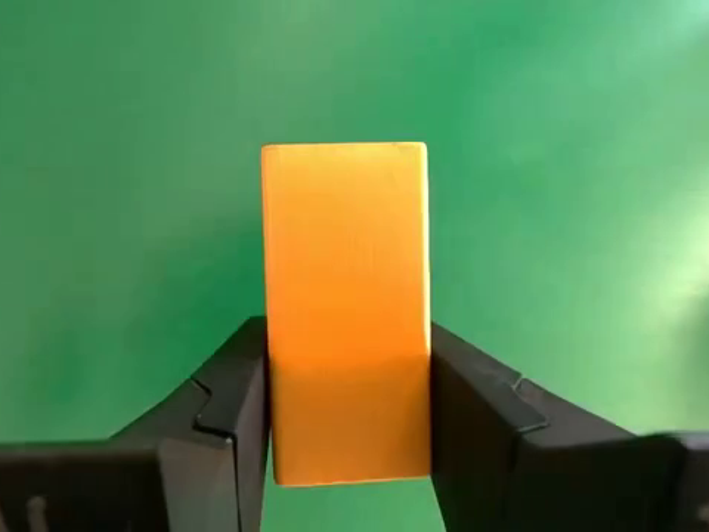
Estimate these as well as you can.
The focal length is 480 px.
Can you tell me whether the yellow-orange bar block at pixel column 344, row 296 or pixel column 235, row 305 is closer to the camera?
the yellow-orange bar block at pixel column 344, row 296

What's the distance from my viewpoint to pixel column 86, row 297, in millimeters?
120 millimeters

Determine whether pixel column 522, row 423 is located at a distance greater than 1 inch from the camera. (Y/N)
Y

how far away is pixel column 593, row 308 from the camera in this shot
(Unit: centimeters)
16.9 centimeters

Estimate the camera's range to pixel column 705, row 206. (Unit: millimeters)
186 millimeters

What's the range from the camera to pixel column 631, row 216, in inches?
6.9 inches

